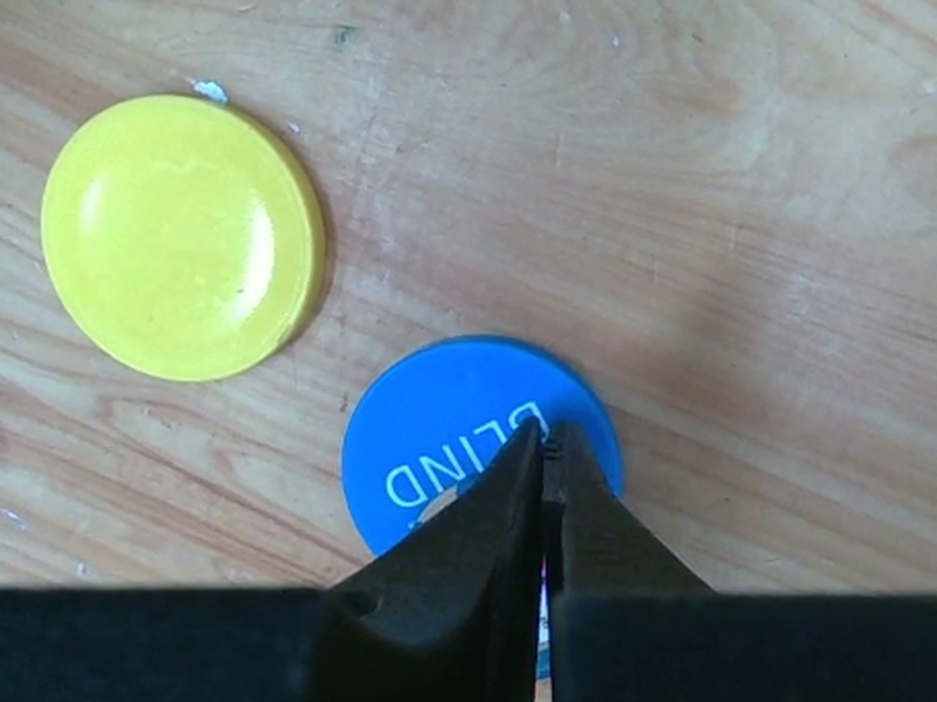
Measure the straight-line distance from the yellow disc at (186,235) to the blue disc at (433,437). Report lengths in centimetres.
Between the yellow disc at (186,235) and the blue disc at (433,437), the distance is 5.5 centimetres.
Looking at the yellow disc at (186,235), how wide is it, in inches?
To grasp the yellow disc at (186,235), the gripper must open about 2.0 inches.
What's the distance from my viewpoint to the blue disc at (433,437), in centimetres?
The blue disc at (433,437) sits 15.5 centimetres from the camera.
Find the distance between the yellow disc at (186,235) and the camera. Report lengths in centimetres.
From the viewpoint of this photo, the yellow disc at (186,235) is 15.2 centimetres away.
